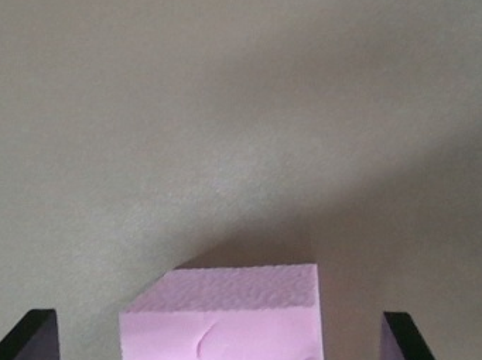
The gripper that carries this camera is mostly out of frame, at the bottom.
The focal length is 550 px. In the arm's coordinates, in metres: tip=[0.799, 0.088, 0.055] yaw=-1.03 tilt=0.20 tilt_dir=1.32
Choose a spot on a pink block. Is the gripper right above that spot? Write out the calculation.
Pink block: pixel (222, 342)
Going straight down, the gripper lands at: (218, 344)
Gap right in the image ≈ 0.001 m
Gap up in the image ≈ 0.000 m
Image right, in the arm's axes = (cos(yaw), sin(yaw)) = (cos(-1.03), sin(-1.03)) = (0.515, -0.857)
Image up, in the arm's axes = (-sin(yaw), cos(yaw)) = (0.857, 0.515)
Move = gap right · image right + gap up · image up = 0.001 · (0.515, -0.857) + 0.000 · (0.857, 0.515) = (0.001, -0.001) m
Target = tip + move = (0.799, 0.088) + (0.001, -0.001) = (0.800, 0.087) m
Distance to move = √(0.001² + (-0.001)²) = 0.001 m
Lined up (within 0.02 m)? 0.001 < 0.02, so yes
